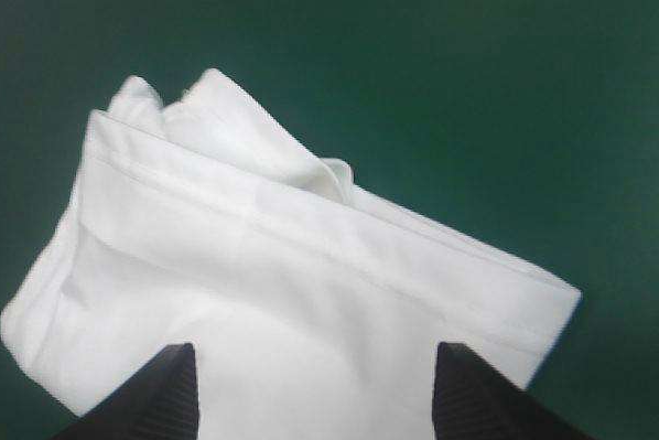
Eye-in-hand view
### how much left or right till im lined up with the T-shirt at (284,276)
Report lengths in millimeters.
left: 11

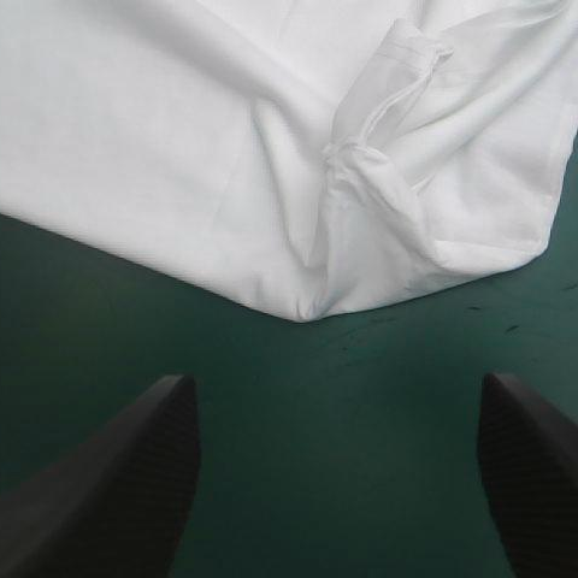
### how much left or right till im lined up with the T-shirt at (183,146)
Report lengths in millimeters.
left: 80

